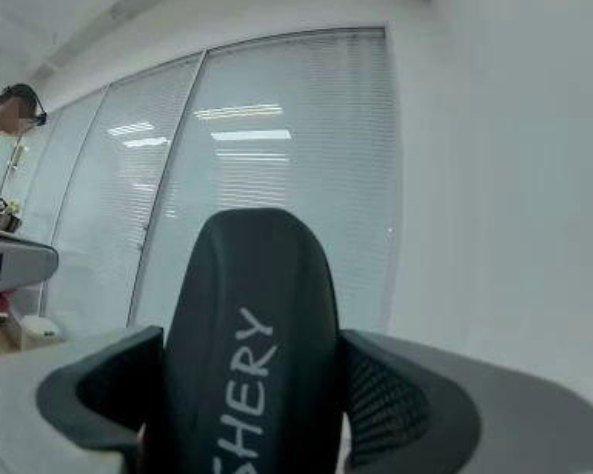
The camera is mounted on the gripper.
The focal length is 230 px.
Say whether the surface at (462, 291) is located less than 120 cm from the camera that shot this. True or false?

true

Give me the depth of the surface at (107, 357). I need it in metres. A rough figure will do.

0.06 m

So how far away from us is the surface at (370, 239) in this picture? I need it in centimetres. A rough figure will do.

79 cm

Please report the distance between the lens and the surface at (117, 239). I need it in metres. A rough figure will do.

1.00 m

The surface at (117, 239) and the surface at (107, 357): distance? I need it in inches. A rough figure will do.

50 in

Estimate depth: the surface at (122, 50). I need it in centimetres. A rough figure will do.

140 cm

